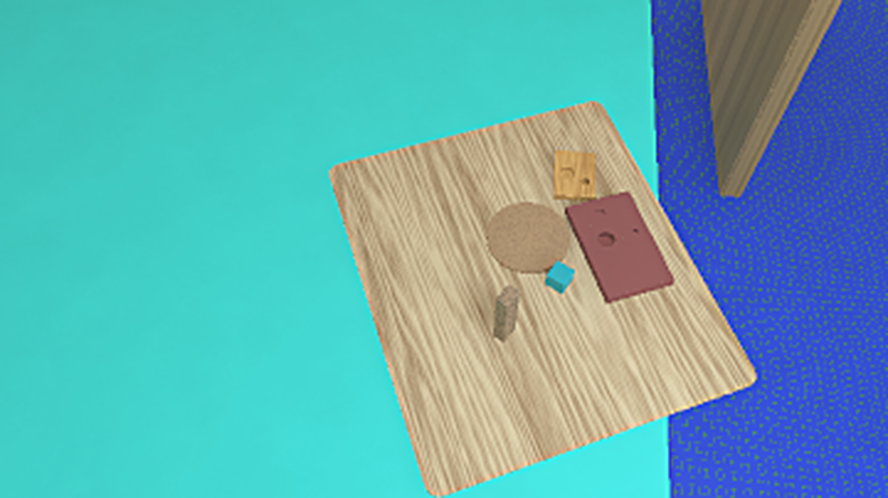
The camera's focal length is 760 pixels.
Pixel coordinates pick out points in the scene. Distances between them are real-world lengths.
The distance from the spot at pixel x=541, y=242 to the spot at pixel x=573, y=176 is 4.3 in.
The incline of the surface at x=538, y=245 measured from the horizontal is 0°.
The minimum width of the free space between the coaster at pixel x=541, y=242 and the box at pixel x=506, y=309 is 2.6 in.
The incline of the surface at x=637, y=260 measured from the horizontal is 0°.
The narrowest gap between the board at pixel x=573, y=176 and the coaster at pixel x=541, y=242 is 0.7 in.
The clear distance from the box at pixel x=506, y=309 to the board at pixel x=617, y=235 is 4.3 in.
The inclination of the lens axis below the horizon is 58°.
